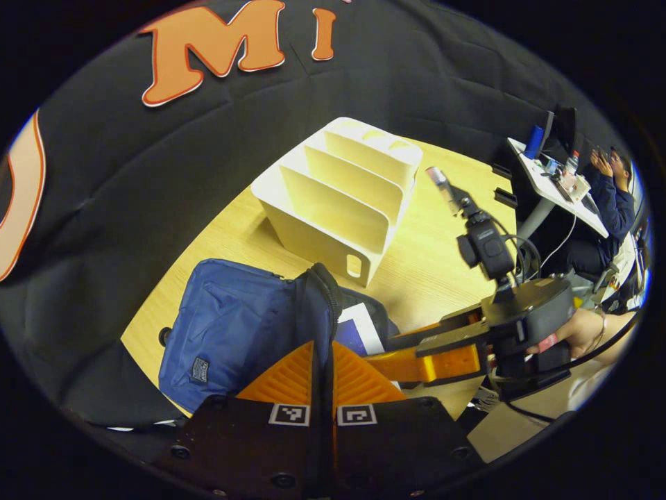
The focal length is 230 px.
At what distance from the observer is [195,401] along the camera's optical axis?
22.3cm

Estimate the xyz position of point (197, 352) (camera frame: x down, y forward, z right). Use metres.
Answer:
(0.194, 0.282, -0.223)

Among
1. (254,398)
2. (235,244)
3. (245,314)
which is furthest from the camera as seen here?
(235,244)

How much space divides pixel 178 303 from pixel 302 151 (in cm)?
50.7

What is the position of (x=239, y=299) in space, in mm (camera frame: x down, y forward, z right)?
(96, 345, -158)

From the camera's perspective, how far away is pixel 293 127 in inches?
24.54

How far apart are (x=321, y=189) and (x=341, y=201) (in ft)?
0.15

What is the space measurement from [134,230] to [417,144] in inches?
37.37

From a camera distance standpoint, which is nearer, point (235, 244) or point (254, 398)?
point (254, 398)

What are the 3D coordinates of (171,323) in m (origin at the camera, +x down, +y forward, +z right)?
(0.206, 0.415, -0.398)

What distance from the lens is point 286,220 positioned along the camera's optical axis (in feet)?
1.23

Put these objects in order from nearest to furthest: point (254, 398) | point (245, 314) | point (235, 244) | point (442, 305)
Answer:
1. point (254, 398)
2. point (245, 314)
3. point (442, 305)
4. point (235, 244)

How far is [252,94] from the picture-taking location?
37.8 centimetres

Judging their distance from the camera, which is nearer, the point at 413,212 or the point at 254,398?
the point at 254,398

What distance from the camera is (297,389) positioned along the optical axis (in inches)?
3.19

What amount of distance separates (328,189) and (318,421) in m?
0.38

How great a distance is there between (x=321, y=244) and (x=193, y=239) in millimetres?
396

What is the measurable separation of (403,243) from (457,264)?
0.473ft

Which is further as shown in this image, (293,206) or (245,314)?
(293,206)

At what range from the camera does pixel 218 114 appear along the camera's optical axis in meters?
0.35

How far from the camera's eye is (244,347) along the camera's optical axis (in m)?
0.30

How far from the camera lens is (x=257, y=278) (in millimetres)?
369

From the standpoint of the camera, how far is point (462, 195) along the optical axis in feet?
0.63
